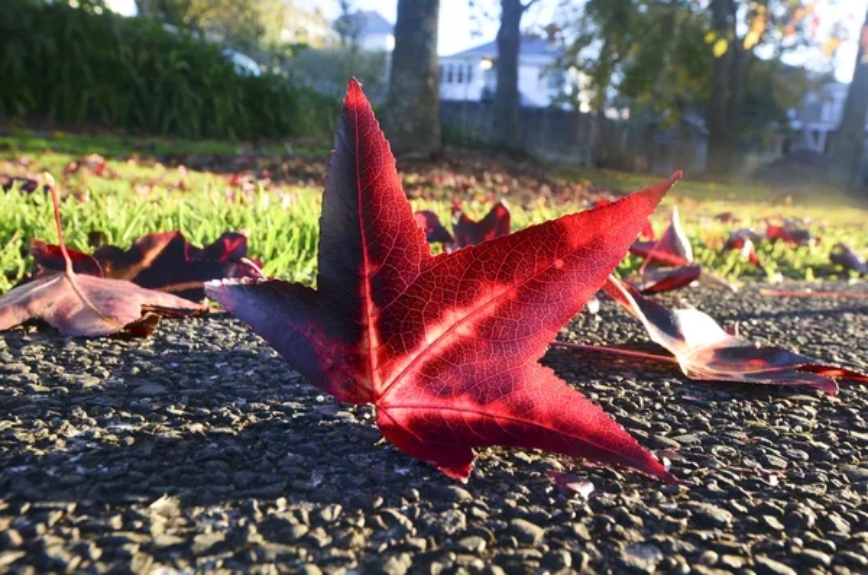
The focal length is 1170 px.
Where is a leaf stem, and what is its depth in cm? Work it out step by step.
Position in the image: (58, 220)
Edges: (48, 173), (70, 273)
Size in pixels = sqrt((70 - 48)**2 + (273 - 173)**2) = 102 px
True size ~ 4.5 cm
Distance = focal length * true size / size in pixels = 1170 * 4.5 / 102 = 51.6 cm
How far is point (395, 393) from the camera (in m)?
0.50
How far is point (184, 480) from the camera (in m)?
0.50
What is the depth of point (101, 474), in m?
0.50
